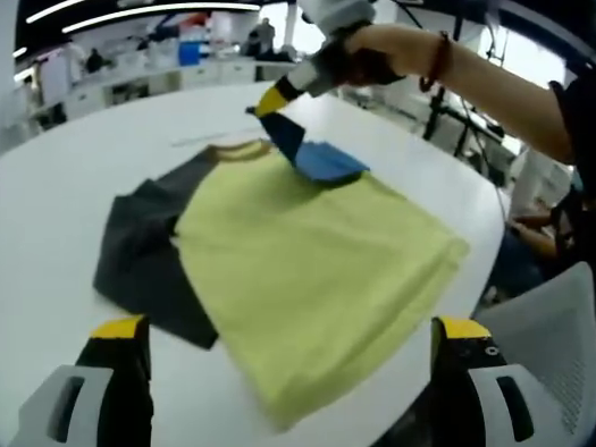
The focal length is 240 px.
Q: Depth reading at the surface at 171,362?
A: 15.9cm
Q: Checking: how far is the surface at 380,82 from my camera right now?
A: 22.1cm
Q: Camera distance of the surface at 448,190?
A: 46.1cm
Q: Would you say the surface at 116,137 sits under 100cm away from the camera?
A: yes
